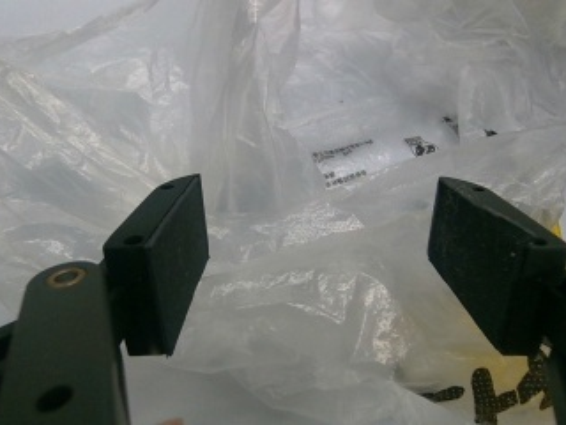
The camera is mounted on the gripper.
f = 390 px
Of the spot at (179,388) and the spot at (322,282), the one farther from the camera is the spot at (322,282).
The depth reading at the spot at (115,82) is 23.1 cm.
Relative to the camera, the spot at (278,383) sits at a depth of 14.6 cm.
